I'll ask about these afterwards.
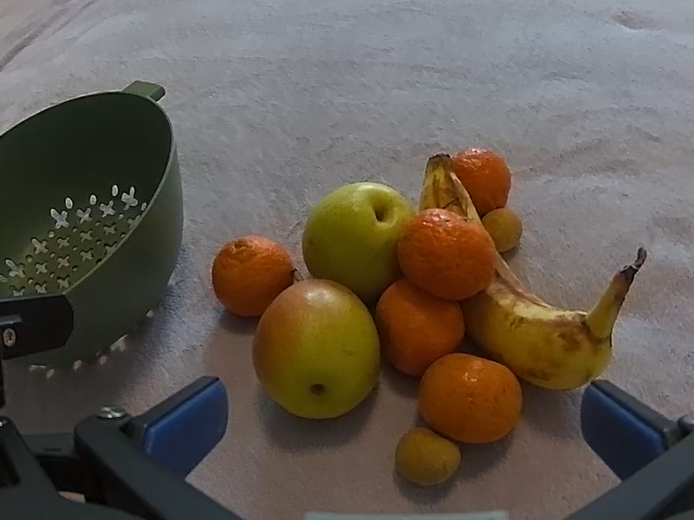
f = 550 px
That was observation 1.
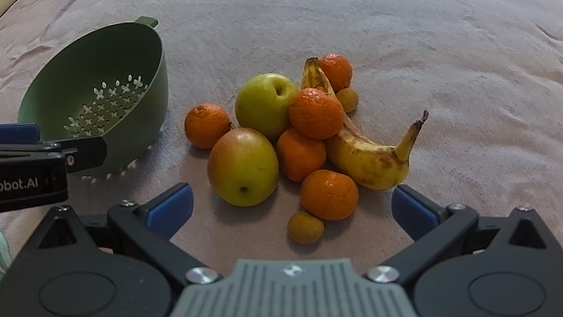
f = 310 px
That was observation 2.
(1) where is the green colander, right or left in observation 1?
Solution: left
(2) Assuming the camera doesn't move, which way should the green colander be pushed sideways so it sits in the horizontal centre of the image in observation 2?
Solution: right
